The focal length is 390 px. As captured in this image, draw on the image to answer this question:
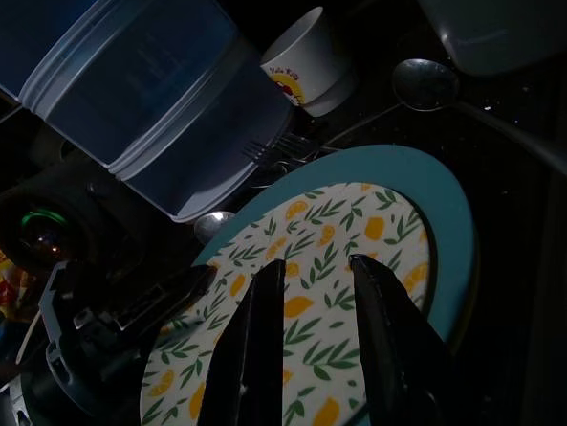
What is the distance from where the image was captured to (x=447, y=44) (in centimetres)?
28.0

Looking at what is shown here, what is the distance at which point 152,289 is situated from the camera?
287 mm

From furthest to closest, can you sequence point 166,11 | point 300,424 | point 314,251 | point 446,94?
point 166,11, point 446,94, point 314,251, point 300,424

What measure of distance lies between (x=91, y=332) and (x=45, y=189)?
1.011 feet

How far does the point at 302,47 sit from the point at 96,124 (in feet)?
0.721

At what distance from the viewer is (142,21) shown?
36.2cm

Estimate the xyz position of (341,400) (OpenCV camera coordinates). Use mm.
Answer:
(23, 72, 149)

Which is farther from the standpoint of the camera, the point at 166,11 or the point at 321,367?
the point at 166,11

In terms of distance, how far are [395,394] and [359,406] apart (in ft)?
0.295

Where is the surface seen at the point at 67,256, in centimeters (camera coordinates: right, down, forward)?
(-28.6, 5.7, 51.7)

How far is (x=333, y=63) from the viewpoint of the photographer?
0.389 m

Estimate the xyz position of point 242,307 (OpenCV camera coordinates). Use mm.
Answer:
(-9, 21, 87)

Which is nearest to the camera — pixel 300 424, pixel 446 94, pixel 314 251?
pixel 300 424

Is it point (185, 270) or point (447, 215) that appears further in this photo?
point (185, 270)

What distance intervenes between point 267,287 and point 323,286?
4.36 inches

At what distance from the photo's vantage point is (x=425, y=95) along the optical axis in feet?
0.987

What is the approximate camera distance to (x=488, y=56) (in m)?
0.260

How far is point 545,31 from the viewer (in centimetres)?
23.6

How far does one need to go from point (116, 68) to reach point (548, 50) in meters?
0.348

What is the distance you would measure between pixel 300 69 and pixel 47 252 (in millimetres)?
407

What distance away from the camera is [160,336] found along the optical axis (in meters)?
0.272

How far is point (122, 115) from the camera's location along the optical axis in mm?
391
